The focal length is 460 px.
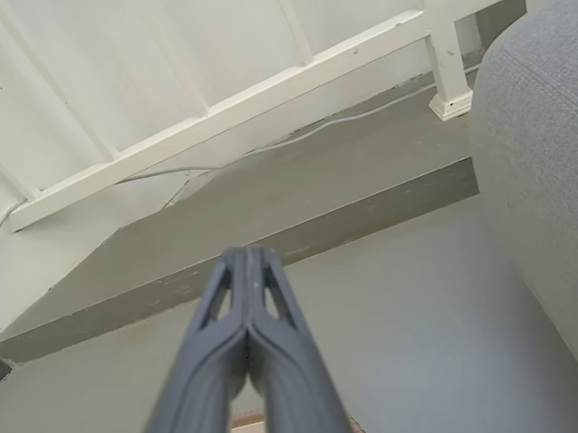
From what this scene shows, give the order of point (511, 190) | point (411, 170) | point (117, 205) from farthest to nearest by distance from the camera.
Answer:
1. point (117, 205)
2. point (411, 170)
3. point (511, 190)

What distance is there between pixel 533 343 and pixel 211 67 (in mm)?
772

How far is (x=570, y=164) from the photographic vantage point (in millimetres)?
311

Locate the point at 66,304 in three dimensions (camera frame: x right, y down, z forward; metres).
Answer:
(-0.439, 0.175, 0.851)

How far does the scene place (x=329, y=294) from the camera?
0.698m

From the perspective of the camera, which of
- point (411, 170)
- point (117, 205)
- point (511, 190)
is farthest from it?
point (117, 205)

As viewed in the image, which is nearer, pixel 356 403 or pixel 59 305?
pixel 356 403

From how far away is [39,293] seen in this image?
910mm

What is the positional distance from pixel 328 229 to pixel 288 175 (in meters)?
0.170

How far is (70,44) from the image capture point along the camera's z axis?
35.02 inches

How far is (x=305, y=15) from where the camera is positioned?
3.058 ft

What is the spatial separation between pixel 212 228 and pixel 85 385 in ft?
1.182

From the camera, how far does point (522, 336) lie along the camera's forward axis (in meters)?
0.538

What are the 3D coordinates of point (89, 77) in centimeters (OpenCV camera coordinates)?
(-42.5, -29.9, 93.3)

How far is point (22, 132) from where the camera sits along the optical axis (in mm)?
834

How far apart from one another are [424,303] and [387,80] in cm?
51.7

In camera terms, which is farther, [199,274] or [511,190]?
[199,274]

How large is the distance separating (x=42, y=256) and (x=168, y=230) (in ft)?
0.908

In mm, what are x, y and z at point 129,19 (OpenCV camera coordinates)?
(-319, -399, 890)

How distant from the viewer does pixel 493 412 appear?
1.598 ft

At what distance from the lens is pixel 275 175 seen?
89.8cm

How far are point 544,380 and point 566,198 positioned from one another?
0.264 meters

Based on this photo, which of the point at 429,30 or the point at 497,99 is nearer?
the point at 497,99
